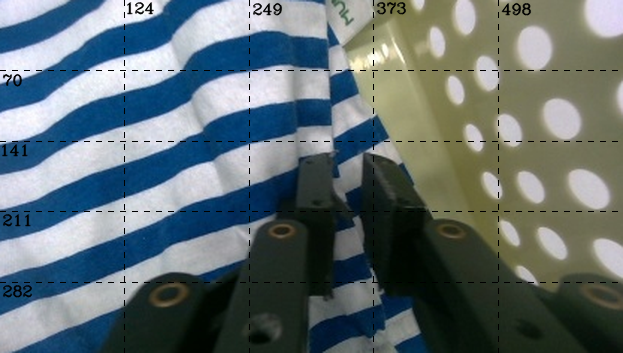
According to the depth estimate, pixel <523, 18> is 63mm from the camera.
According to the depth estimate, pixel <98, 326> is 87mm from the camera.
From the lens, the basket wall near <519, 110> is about 73mm away.
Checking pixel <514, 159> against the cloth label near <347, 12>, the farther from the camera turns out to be the cloth label near <347, 12>.
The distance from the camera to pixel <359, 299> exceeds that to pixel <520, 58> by 37mm.
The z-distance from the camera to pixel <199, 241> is 83mm.
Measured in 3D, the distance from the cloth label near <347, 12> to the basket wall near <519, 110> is 61mm.
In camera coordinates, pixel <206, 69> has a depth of 88mm.
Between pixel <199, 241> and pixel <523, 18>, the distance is 87mm.
